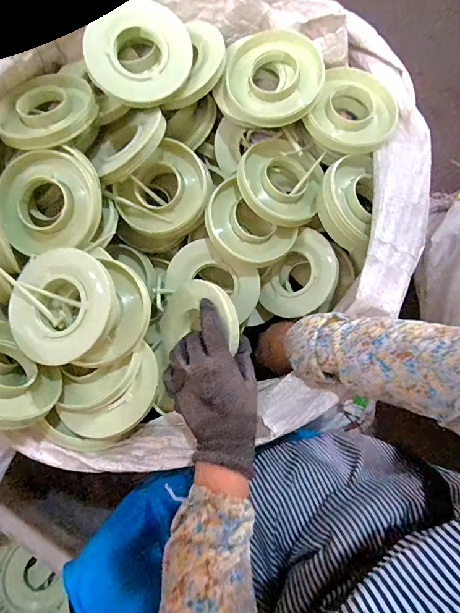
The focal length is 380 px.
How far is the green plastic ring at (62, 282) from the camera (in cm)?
42.5
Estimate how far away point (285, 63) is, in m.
0.49
